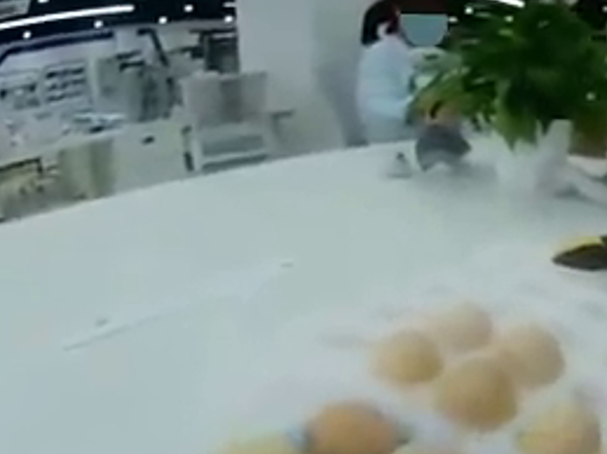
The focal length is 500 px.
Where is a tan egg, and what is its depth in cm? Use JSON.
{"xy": [345, 431], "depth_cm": 22.0}
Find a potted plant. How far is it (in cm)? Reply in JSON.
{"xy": [528, 76], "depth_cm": 67.0}
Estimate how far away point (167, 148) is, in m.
2.567
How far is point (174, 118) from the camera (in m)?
2.768
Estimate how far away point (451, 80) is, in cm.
82.4
